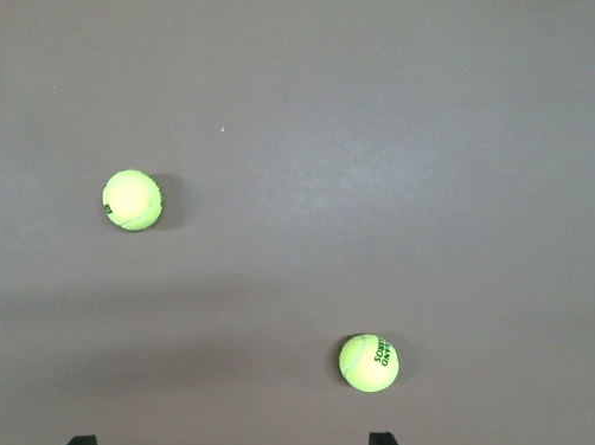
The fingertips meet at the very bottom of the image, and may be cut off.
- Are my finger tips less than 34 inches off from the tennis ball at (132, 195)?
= yes
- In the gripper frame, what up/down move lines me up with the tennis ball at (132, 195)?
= up by 4.2 inches
